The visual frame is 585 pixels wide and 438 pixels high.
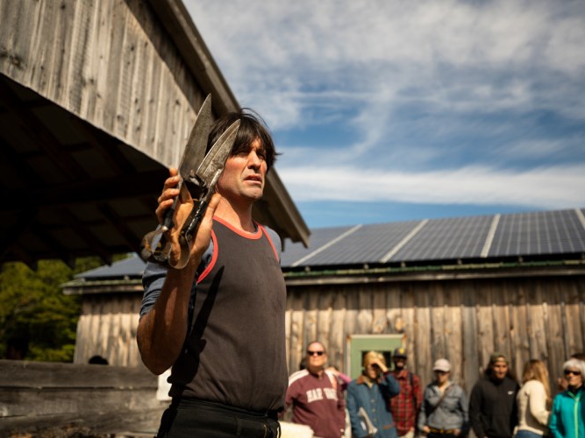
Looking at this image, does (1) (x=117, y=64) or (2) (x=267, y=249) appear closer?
(2) (x=267, y=249)

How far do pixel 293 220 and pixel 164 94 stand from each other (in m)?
2.82

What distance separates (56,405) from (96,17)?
3805mm

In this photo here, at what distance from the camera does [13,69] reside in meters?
4.50

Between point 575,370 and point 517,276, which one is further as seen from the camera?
point 517,276

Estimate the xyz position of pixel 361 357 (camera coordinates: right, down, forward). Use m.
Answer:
(1.31, 2.62, 10.62)

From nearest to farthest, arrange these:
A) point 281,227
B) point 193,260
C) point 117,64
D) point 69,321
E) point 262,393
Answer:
point 193,260, point 262,393, point 117,64, point 281,227, point 69,321

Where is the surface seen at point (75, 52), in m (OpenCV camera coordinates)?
(-2.03, -1.56, 5.24)

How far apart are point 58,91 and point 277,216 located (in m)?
4.02

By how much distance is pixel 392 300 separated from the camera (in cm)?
1066

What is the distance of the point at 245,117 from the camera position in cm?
228

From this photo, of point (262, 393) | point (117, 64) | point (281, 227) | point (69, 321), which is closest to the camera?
point (262, 393)

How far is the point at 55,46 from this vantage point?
16.4 ft

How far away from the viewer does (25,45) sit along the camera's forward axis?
4664 mm

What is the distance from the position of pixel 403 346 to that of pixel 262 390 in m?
8.78

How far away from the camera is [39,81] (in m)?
4.75

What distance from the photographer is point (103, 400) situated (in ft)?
20.1

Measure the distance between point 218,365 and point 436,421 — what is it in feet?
23.5

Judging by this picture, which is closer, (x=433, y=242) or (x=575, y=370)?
(x=575, y=370)

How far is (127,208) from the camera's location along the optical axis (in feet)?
27.7

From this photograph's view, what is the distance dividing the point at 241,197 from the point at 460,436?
7.31 metres

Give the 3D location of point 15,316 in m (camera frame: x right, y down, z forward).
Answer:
(-16.76, 5.91, 33.85)

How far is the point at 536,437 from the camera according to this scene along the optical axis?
7.40 meters
